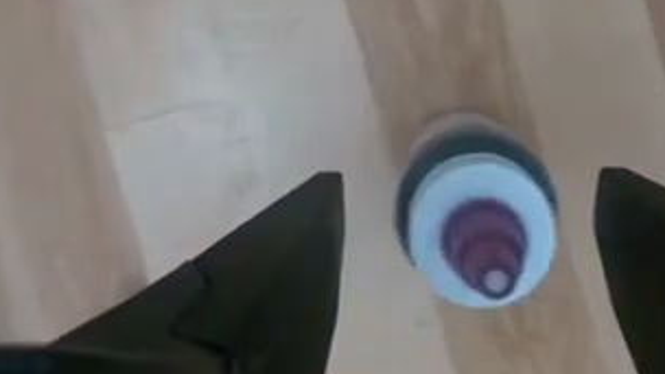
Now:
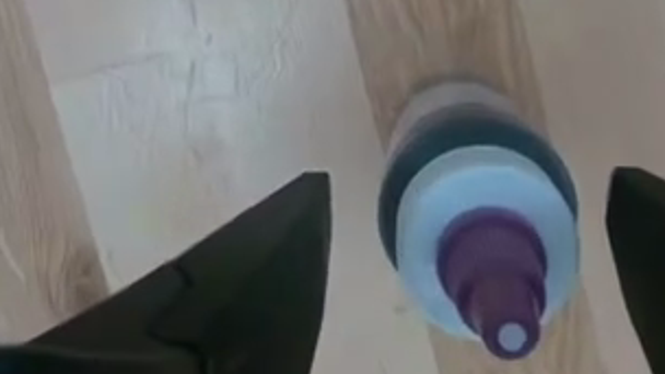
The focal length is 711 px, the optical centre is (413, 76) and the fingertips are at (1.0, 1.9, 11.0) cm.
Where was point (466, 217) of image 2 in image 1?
[470, 205]
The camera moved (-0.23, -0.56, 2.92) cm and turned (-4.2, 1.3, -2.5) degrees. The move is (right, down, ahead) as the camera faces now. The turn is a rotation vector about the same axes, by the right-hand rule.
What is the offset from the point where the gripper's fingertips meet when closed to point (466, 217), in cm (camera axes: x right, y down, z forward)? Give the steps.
Same point in image 1: (470, 205)
Lens distortion: small
Without the rotation = (470, 205) rotated by (4.2, -1.3, 2.5) degrees = (449, 154)
Shift in y = 154 - 217 = -63 px
Pixels from centre = 154 - 76 = 78 px
Depth = (focal length · move down - pixels from centre · move ahead) / shift = (711 · (-0.56) - 78 · 2.92) / (-63) = (-398.16 - 227.76) / (-63) = -625.92 / (-63) = 9.9 cm
Right of the camera = (x - centre x) · depth / focal length = (466 - 413) · 9.9 / 711 = 0.7 cm
Down from the camera = (y - centre y) · depth / focal length = (217 - 76) · 9.9 / 711 = 2.0 cm
Offset = (right, down, depth) - fingertips = (0.7, 2.0, 9.9) - (1.0, 1.9, 11.0) = (-0.3, 0.1, -1.1) cm
Would closing now pinch that exact spot? yes
